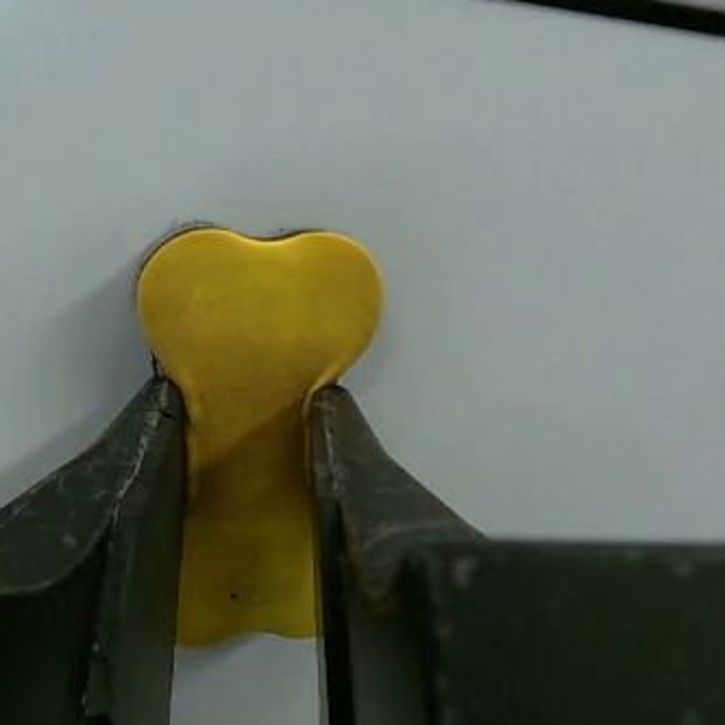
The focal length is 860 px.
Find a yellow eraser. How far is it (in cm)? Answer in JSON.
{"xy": [249, 321], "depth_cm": 13.4}
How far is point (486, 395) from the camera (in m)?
0.17
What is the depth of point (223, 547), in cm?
14.2
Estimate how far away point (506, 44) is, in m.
0.15
